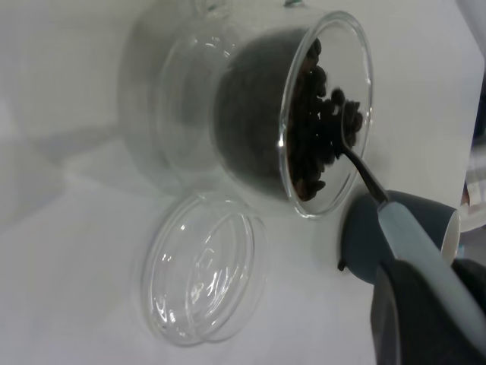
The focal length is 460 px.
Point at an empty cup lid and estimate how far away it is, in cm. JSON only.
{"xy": [203, 268], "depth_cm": 28.4}
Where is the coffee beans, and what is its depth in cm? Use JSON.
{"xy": [311, 145], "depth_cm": 20.5}
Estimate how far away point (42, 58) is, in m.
0.180
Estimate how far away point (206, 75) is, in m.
0.258
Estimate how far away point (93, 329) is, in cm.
22.2
